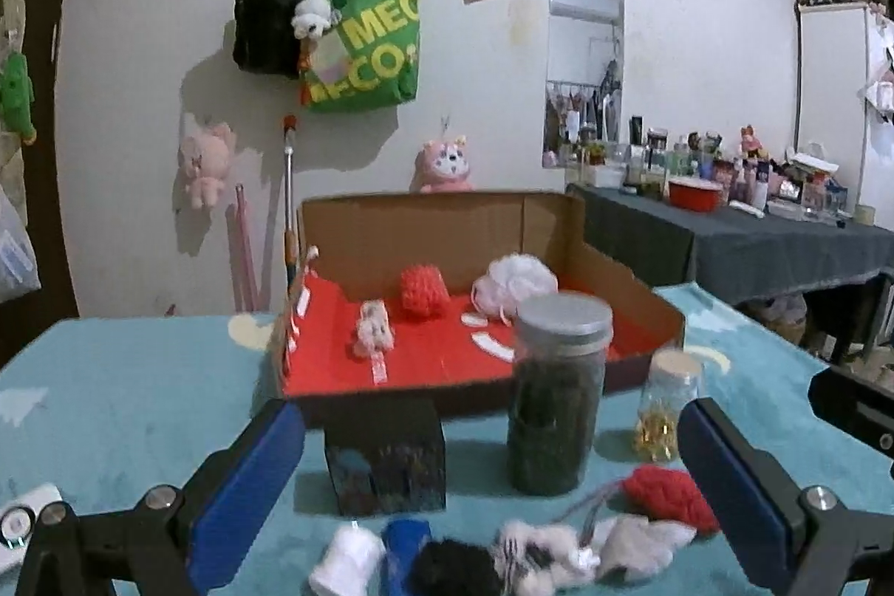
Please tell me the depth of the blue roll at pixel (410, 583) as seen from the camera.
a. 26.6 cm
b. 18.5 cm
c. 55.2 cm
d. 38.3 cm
b.
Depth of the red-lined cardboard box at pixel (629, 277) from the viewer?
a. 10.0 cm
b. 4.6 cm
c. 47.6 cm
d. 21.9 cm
c.
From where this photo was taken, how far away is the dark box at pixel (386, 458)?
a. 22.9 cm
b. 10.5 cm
a.
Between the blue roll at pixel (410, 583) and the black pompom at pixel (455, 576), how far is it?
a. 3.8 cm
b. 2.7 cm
b.
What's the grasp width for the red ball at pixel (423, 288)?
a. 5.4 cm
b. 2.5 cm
a.
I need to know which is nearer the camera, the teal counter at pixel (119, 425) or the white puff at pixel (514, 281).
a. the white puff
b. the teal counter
b.
